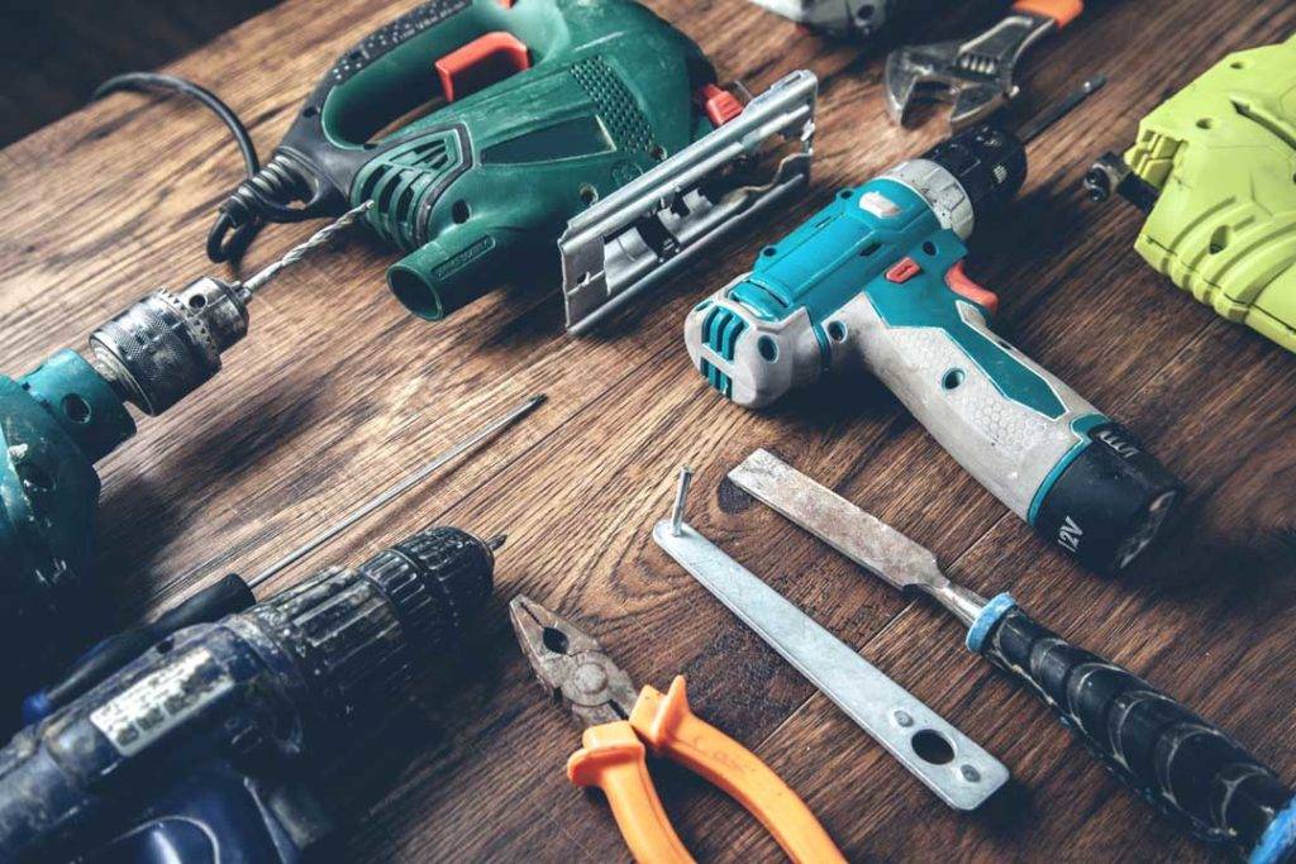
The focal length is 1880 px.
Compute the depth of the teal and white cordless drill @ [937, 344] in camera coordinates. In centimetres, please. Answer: 71.0 centimetres
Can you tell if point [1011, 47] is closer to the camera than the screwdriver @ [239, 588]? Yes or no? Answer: No
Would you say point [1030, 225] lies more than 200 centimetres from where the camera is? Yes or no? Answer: No
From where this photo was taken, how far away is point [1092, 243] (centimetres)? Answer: 78.8 centimetres
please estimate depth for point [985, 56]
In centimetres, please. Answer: 82.9 centimetres
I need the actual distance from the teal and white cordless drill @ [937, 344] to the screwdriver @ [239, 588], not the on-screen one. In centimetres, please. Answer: 27.1 centimetres
